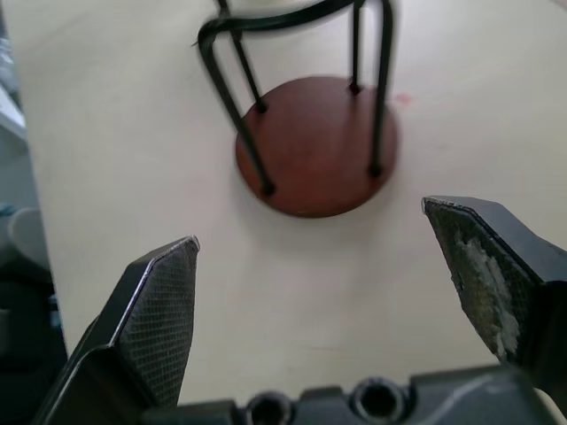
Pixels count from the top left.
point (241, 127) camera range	6.4 inches
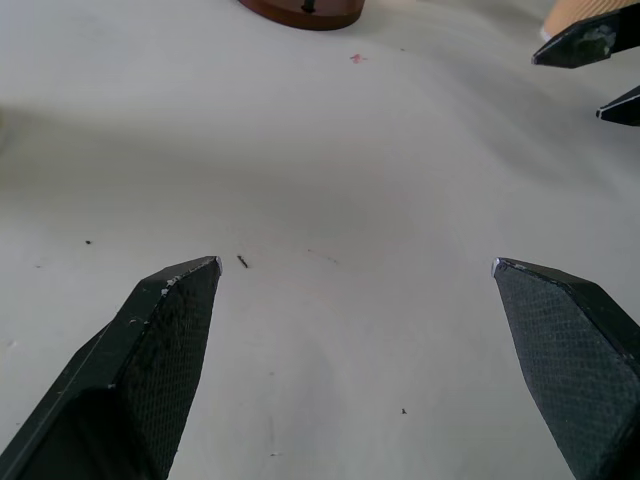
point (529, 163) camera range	9.2 inches
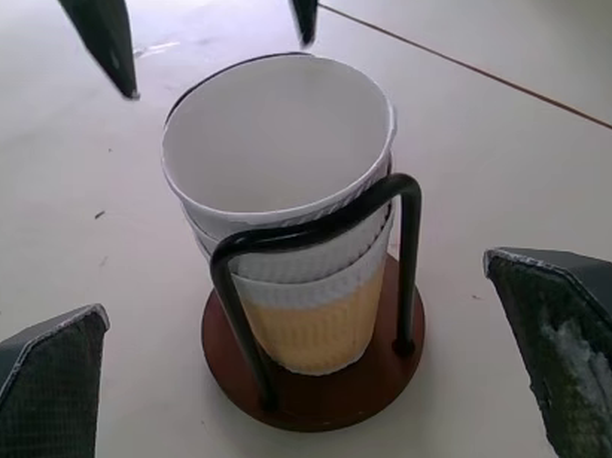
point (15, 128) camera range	14.9 inches
